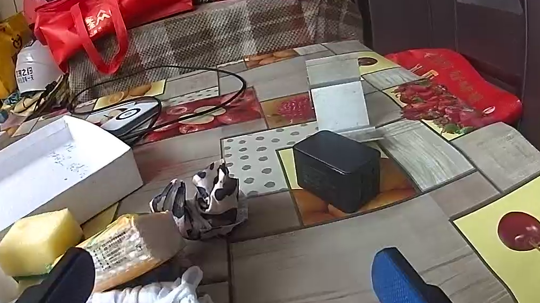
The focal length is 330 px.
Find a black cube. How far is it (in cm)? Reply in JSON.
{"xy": [337, 168], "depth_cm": 22.2}
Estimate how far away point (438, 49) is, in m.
0.65
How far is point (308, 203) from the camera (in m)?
0.25
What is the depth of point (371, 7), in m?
0.67
